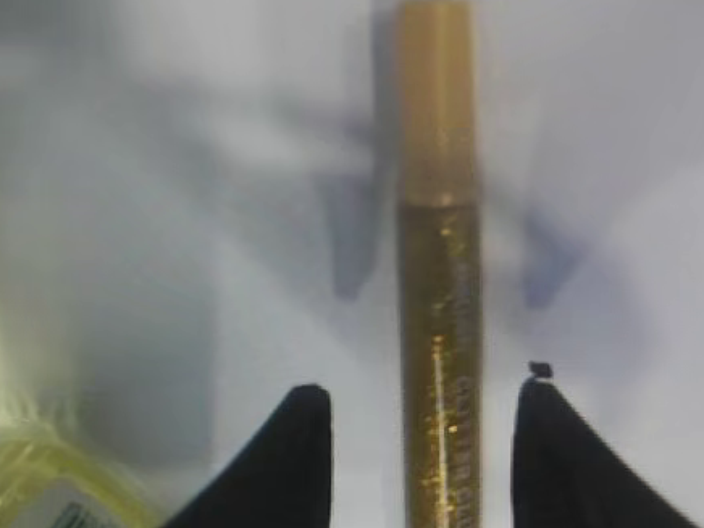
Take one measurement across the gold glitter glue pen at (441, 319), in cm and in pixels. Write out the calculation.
Physical size ≈ 1.4 cm
Edge pixels: (401, 320), (480, 319)
Apparent size = √((480 - 401)² + (320 - 319)²) = 79 px
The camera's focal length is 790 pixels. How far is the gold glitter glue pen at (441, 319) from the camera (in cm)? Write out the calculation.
Depth = focal length × physical size / apparent size = 790 × 1.4 / 79 = 14.0 cm
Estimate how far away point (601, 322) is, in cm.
14.3
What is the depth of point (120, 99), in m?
0.138
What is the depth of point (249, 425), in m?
0.153
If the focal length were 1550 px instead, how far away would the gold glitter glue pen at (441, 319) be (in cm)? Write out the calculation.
Depth = focal length × physical size / apparent size = 1550 × 1.4 / 79 = 27.5 cm
